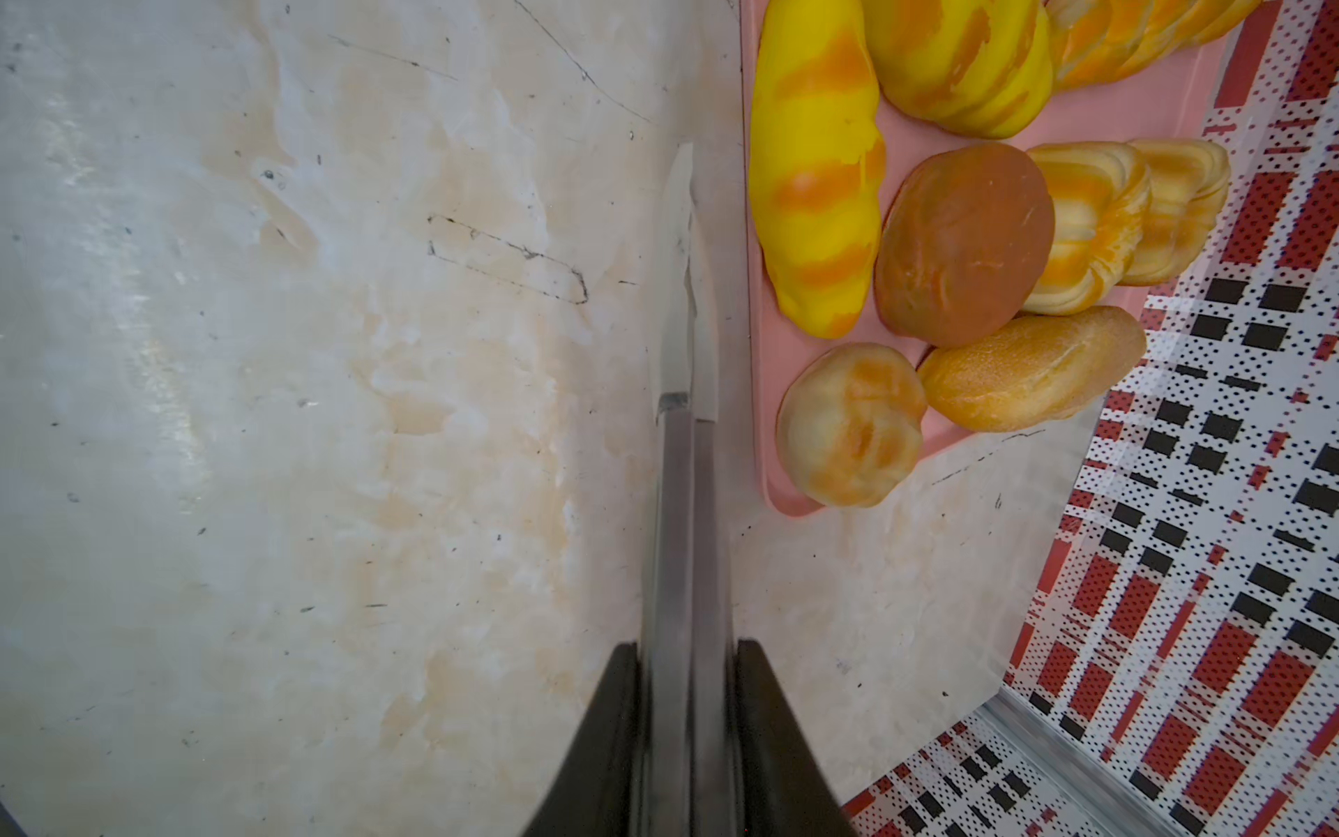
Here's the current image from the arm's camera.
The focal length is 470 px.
Q1. In a horizontally mirrored copy of this shot, the roll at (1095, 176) sits on which side of the small bun at (853, 405), left or right?
A1. left

Q2. If you stood opposite the camera facing the lens, which side is the tray at (1155, 102) on, left or right?
A2. left

Q3. To swap the places of the small bun at (853, 405) and the roll, which way in the image must the small bun at (853, 405) move, right or left?
A3. right

